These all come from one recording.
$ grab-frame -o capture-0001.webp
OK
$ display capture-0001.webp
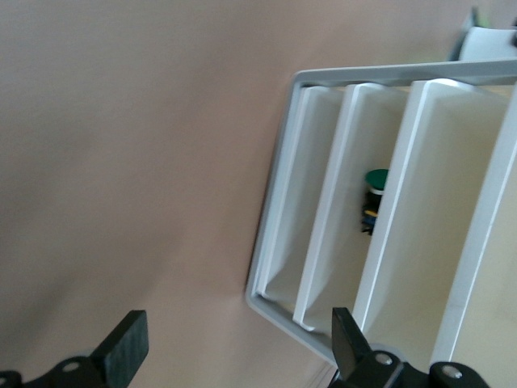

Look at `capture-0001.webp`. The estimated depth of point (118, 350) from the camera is 11.9cm.
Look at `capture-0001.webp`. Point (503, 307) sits 22.9cm from the camera.
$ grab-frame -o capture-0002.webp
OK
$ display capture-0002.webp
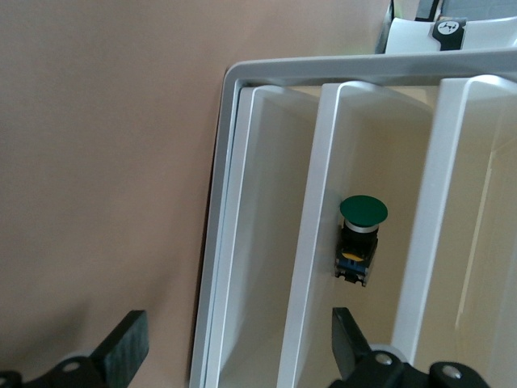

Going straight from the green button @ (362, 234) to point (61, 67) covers 22.8cm.
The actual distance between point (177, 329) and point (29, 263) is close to 13.0cm.
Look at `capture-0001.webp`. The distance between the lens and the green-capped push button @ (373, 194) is 35.6cm.
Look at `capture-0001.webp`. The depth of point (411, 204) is 26.7cm.
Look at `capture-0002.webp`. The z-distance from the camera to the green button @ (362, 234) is 25.8cm.
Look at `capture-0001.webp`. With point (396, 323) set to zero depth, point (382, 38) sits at 18.8cm.
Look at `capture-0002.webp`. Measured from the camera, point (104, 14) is 14.8cm away.
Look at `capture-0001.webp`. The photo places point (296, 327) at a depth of 33.4cm.
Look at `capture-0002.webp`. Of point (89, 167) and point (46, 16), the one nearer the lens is point (46, 16).
